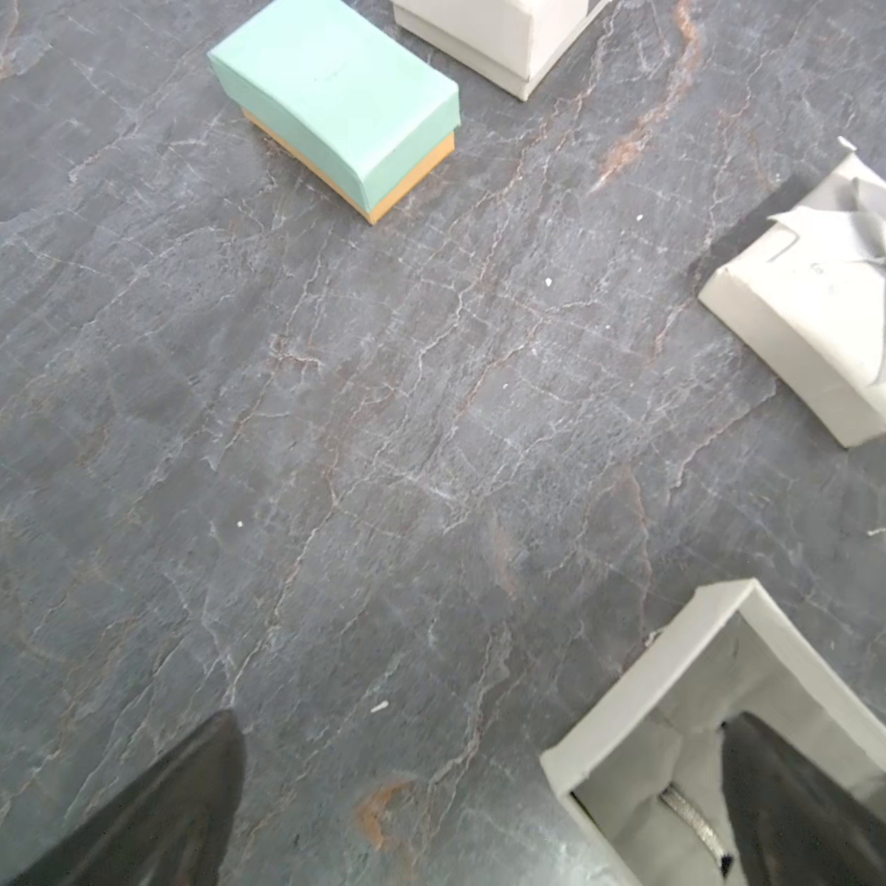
Q: Would the gripper have to move left or right to meet the white bow box at [802, 303]?
A: right
Q: In the end effector frame, what up/down move lines me up with the white bow box at [802, 303]? Answer in mm.
A: 53 millimetres up
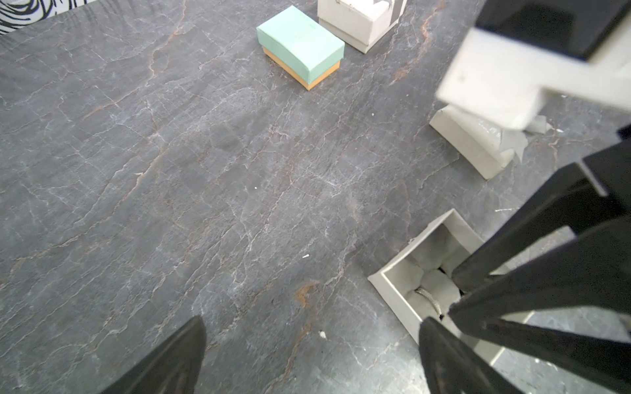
Q: Would the gripper have to move left or right to meet the white box at [358, 21]?
A: right
Q: In the end effector frame, what up/down move lines me up with the white box at [358, 21]? Answer in mm.
A: 139 millimetres up
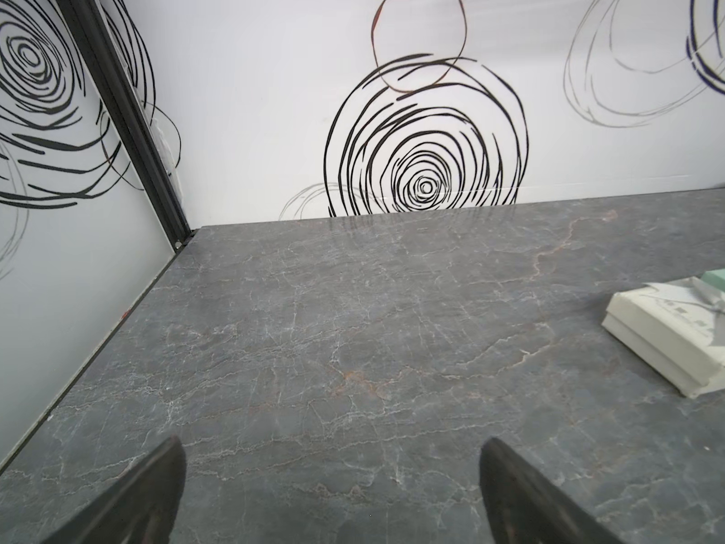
Q: Would the gripper have to move left or right to meet the white bow box at [691, 314]?
A: right
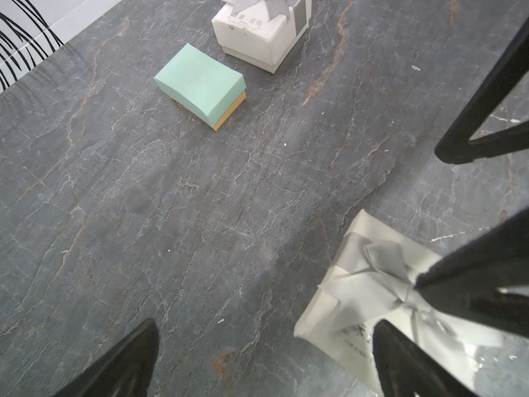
Q: Would the gripper have to move left or right to meet the white bow box at [364, 292]?
A: right
